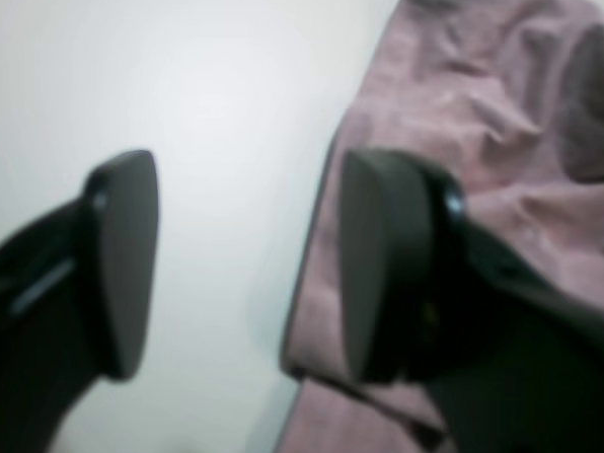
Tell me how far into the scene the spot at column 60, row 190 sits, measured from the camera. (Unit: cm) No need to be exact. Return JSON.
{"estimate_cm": 20}
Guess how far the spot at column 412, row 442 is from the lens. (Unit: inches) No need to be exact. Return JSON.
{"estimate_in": 8}
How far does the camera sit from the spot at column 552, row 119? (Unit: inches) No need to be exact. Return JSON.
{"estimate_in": 11}
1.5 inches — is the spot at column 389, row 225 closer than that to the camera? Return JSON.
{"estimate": false}
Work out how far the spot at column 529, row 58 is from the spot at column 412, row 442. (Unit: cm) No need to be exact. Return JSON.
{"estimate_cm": 19}
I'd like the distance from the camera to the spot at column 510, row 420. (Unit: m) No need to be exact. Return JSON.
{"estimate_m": 0.08}
